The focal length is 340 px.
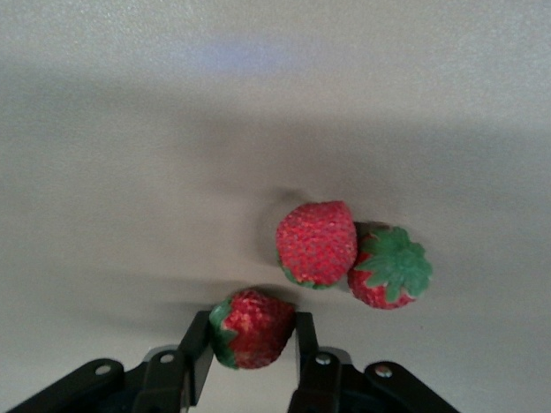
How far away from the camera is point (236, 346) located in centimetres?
13.8

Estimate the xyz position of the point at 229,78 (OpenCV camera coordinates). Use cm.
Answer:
(-1.7, -4.6, 12.2)

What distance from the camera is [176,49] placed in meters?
0.12

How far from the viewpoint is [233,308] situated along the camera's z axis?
0.463 feet

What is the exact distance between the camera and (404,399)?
0.10 m

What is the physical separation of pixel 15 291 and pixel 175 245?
79mm

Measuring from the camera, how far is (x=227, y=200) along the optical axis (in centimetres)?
13.8

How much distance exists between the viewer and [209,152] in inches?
5.17

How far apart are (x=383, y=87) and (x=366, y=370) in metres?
0.10

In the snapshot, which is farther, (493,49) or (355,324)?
(355,324)

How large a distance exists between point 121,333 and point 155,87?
11.4 centimetres

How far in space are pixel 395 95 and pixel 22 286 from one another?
0.18 metres

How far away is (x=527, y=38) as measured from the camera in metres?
0.12

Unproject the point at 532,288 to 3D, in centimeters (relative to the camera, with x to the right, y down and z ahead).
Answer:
(11.5, 3.7, 15.0)

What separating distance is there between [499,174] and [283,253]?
90mm

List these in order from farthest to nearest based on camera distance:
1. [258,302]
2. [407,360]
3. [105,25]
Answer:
[407,360], [258,302], [105,25]

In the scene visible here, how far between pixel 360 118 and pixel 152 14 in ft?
0.27

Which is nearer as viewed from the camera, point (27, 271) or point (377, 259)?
point (377, 259)

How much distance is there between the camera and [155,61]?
0.12 metres

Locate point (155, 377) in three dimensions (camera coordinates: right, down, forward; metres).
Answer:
(-0.038, 0.054, 0.108)

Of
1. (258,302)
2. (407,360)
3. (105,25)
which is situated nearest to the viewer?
(105,25)

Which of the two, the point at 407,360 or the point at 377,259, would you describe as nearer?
the point at 377,259

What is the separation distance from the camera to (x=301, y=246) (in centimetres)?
12.2
